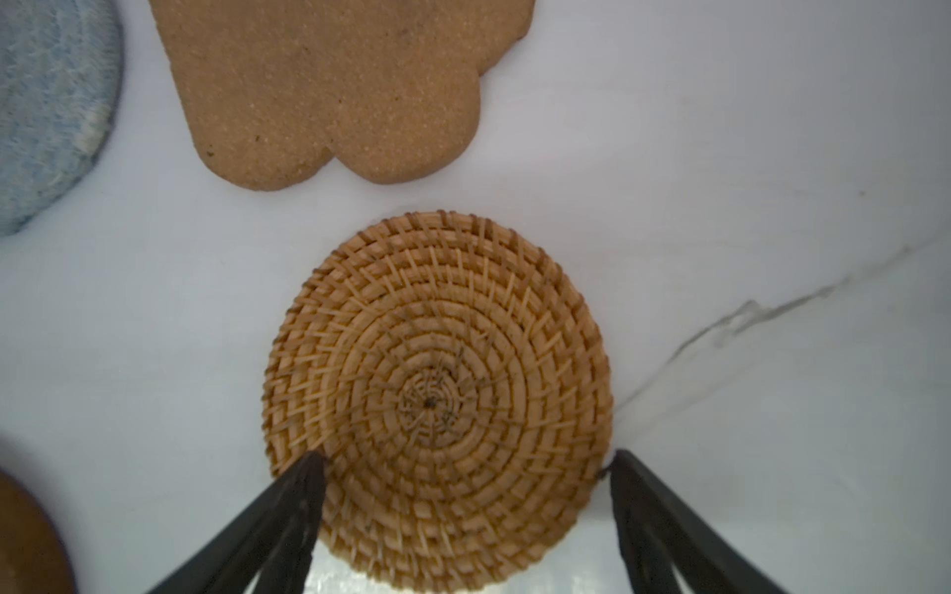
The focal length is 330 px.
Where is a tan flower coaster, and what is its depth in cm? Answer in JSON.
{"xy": [305, 81], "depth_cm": 10.4}
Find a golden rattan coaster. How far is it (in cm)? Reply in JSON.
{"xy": [437, 368], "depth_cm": 9.9}
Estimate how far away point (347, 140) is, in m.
0.10
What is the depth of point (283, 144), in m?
0.10
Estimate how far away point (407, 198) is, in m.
0.11
